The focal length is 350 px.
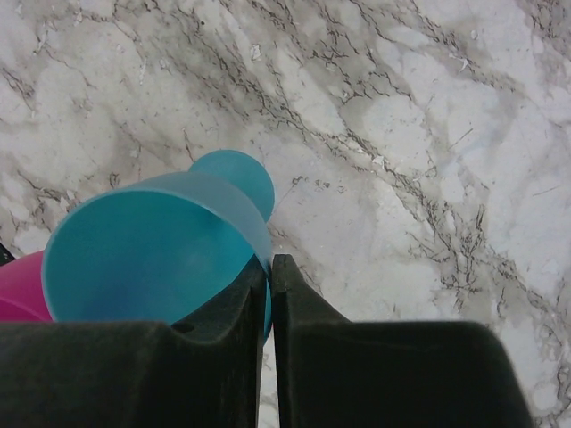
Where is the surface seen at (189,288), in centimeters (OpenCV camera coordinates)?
(-5.1, 3.8, 18.5)

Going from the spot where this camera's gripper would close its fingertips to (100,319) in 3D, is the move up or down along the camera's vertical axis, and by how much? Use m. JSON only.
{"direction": "down", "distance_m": 0.025}

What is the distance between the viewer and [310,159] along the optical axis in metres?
0.276

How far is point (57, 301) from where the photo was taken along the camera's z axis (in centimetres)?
12.9

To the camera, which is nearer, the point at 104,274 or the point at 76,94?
the point at 104,274

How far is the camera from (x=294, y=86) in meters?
0.261

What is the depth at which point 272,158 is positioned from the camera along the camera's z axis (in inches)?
10.89

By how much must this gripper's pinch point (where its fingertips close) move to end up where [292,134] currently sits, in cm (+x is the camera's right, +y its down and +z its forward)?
(1.1, -8.1, 12.2)

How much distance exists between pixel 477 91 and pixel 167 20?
0.233m

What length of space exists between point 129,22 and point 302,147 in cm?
15.4

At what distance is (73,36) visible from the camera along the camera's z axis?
25.5 cm

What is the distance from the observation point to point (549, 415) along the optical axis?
340 millimetres

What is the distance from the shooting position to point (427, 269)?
300mm

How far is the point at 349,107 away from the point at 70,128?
218mm

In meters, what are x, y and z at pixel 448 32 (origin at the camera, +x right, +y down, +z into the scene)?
(0.115, -0.130, 0.247)

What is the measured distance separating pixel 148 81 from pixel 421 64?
203mm

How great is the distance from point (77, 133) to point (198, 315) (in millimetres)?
257

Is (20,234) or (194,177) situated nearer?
(194,177)

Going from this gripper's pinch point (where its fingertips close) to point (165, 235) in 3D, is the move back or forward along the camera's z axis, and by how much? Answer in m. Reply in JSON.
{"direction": "forward", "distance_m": 0.031}

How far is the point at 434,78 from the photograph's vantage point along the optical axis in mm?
256

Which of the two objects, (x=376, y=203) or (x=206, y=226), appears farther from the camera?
(x=376, y=203)

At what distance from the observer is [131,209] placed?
157 millimetres

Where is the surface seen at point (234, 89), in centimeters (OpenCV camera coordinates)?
(-4.0, -9.5, 26.3)

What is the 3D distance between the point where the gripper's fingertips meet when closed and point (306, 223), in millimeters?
144

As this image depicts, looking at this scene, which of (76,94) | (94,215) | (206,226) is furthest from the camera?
(76,94)

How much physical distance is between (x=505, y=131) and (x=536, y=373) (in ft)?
0.759

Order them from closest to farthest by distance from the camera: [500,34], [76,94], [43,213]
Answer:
[500,34], [76,94], [43,213]
